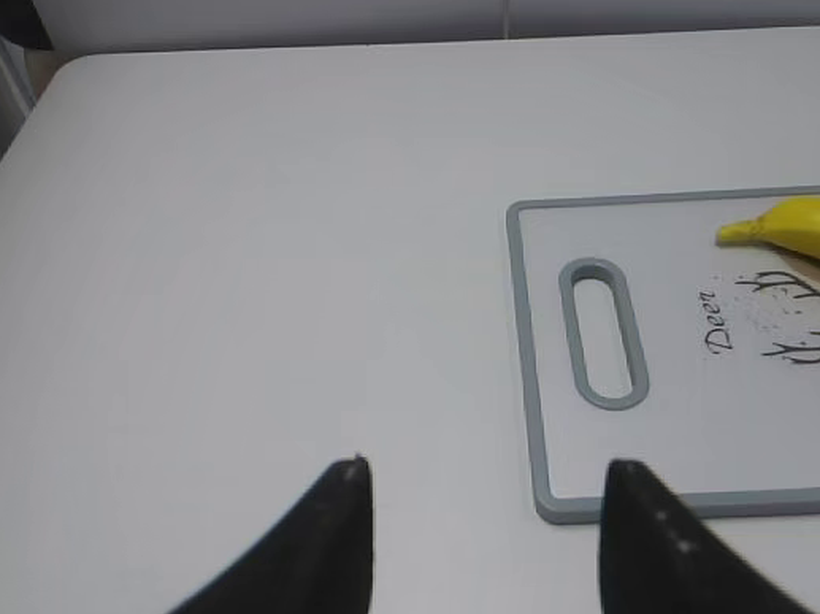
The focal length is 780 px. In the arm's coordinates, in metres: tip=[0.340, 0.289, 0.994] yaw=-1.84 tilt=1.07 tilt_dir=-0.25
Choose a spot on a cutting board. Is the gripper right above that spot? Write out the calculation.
Cutting board: pixel (538, 429)
Spot straight below the gripper: below the image
Error right in the image ~ 0.024 m
Error up in the image ~ 0.163 m
Image right, in the arm's axes = (cos(yaw), sin(yaw)) = (cos(-1.84), sin(-1.84)) = (-0.266, -0.964)
Image up, in the arm's axes = (-sin(yaw), cos(yaw)) = (0.964, -0.266)
Move = error right * image right + error up * image up = 0.024 * (-0.266, -0.964) + 0.163 * (0.964, -0.266) = (0.151, -0.066) m
Target = tip + move = (0.340, 0.289) + (0.151, -0.066) = (0.491, 0.223) m
Length of the move = sqrt(0.151**2 + (-0.066)**2) = 0.165 m
Lined up (within 0.02 m)? 0.165 >= 0.02, so no
